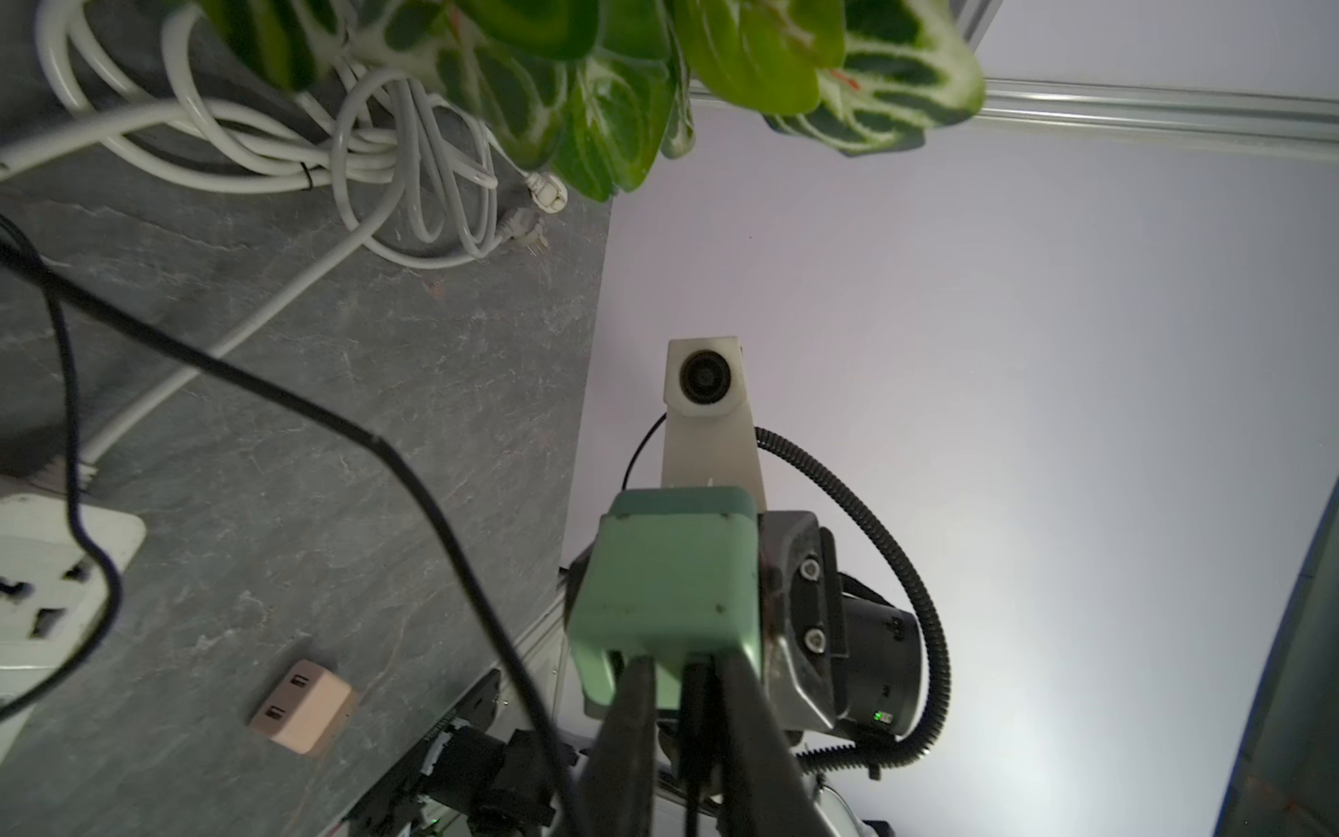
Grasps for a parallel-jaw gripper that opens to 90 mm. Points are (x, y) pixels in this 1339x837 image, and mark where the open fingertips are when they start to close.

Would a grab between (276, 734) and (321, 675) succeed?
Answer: No

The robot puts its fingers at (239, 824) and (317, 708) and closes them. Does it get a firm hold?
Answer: No

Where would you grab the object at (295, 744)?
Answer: [[258, 760], [335, 654]]

